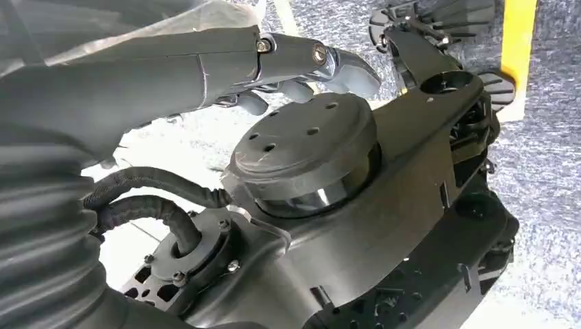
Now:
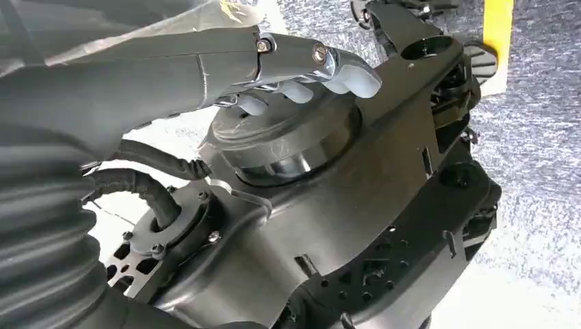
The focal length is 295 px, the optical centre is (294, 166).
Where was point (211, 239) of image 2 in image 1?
[230, 268]
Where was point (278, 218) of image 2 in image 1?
[296, 251]
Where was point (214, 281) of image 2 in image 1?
[232, 310]
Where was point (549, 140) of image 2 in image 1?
[568, 170]
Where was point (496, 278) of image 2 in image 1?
[510, 307]
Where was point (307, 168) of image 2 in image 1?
[327, 203]
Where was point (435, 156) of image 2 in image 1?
[452, 190]
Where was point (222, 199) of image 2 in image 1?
[242, 227]
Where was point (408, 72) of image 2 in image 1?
[427, 107]
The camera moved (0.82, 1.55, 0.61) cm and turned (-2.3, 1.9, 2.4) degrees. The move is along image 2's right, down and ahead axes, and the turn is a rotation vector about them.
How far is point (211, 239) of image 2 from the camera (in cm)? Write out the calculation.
In image 1: (230, 268)
Lens distortion: small
Without the rotation = (230, 268) rotated by (2.3, -1.9, -2.4) degrees = (225, 258)
Shift in y = 258 - 239 = 19 px
Pixels from centre = 258 - 166 = 92 px
Depth = (focal length * move down - pixels from centre * move ahead) / shift = (295 * 1.55 - 92 * 0.61) / 19 = (457.25 - 56.12) / 19 = 401.13 / 19 = 21.1 cm
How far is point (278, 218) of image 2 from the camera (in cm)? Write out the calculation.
In image 1: (296, 251)
Lens distortion: small
Without the rotation = (296, 251) rotated by (2.3, -1.9, -2.4) degrees = (290, 238)
Shift in y = 238 - 218 = 20 px
Pixels from centre = 238 - 166 = 72 px
Depth = (focal length * move down - pixels from centre * move ahead) / shift = (295 * 1.55 - 72 * 0.61) / 20 = (457.25 - 43.92) / 20 = 413.33 / 20 = 20.7 cm
